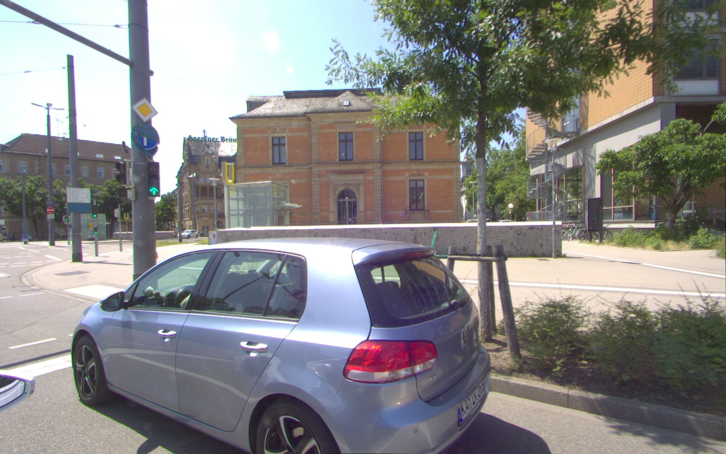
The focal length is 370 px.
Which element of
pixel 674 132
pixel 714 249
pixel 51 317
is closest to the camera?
pixel 51 317

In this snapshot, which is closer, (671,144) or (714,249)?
(714,249)

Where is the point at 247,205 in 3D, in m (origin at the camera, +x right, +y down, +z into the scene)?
(-7.68, -1.80, 24.60)

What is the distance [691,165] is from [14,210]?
87567 mm

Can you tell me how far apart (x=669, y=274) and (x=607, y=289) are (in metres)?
3.72

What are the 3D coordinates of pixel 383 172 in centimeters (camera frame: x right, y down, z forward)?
(181, -527, 3301)

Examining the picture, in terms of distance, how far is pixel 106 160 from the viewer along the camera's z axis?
76953 mm

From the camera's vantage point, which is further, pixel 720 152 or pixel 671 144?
pixel 671 144

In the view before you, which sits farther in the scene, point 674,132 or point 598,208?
point 598,208

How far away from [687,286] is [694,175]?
1199 centimetres

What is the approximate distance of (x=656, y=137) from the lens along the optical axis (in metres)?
18.3

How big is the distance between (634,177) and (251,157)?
2844 cm

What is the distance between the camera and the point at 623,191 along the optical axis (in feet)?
63.1

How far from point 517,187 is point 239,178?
151 feet

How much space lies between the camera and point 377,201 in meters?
32.3

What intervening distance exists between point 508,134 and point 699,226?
20.4 metres

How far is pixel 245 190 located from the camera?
80.7 ft

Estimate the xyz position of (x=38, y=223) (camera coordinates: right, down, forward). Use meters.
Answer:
(-57.04, -1.79, 65.19)

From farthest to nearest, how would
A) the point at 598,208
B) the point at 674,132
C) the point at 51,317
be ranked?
the point at 598,208 > the point at 674,132 > the point at 51,317

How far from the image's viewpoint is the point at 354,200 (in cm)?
3268

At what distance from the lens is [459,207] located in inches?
1283

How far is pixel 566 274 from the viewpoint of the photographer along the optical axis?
32.3ft

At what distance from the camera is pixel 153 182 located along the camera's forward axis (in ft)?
29.0
